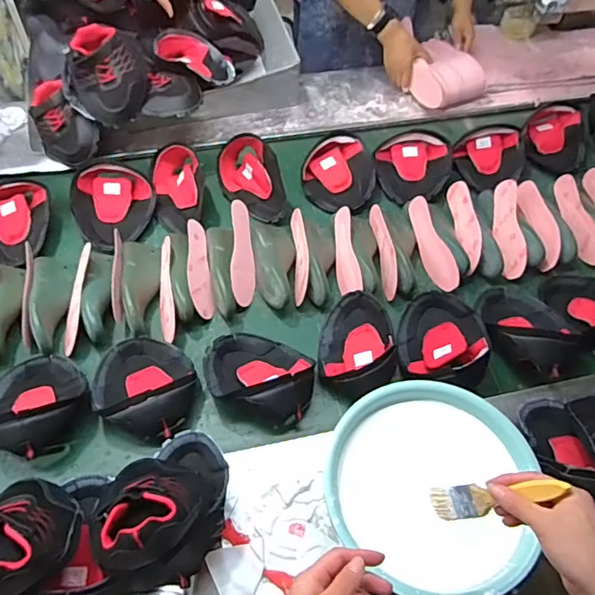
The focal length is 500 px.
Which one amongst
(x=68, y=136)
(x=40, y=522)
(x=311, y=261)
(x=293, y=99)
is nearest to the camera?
(x=40, y=522)

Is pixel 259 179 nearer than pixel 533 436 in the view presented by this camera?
No

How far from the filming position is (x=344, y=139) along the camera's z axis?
1206 millimetres

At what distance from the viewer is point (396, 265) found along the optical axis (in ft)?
3.337

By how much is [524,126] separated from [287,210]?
0.630 meters

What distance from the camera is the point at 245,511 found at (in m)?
0.781

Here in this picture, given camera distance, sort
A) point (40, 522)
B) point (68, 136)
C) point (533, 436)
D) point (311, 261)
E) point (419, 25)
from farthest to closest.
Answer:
point (419, 25) → point (68, 136) → point (311, 261) → point (533, 436) → point (40, 522)

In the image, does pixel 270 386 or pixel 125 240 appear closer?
pixel 270 386

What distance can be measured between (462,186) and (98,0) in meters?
1.080

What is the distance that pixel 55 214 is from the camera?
3.723 ft

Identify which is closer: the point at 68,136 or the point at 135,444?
the point at 135,444

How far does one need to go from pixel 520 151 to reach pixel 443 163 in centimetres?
19.5

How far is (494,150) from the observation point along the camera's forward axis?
1.253 meters

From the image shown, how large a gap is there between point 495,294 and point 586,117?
596 millimetres

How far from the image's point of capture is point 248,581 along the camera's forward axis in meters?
0.719

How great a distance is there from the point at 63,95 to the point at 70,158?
0.133 meters

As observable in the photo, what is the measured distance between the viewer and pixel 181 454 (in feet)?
2.567

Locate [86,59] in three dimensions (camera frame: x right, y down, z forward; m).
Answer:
(-0.443, -0.498, 1.081)

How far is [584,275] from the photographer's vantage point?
3.516 ft

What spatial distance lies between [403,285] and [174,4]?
949 mm

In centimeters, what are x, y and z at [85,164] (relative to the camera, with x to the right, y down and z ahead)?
(-48.5, -30.3, 116.8)

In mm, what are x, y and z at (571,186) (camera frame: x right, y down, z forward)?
(622, -252, 1146)

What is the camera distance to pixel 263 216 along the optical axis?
1.152m
